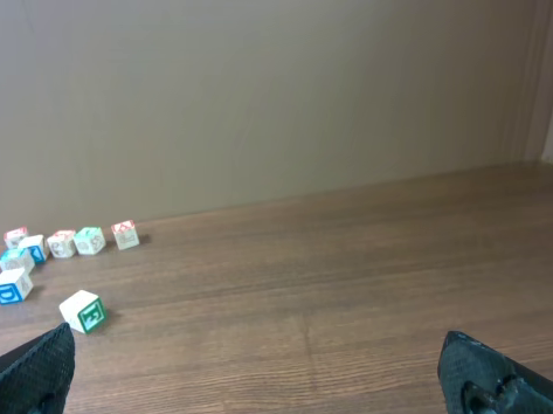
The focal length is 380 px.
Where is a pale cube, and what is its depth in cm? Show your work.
Pixel: (82, 309)
Opposite edges: (73, 296), (95, 327)
Size in pixels = √((95 - 73)² + (327 - 296)²) = 38 px
Actual size ≈ 4.1 cm
Depth = focal length · actual size / size in pixels = 380 · 4.1 / 38 = 41.0 cm
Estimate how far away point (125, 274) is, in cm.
48.8
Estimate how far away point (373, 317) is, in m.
0.359
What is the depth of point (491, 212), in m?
0.501
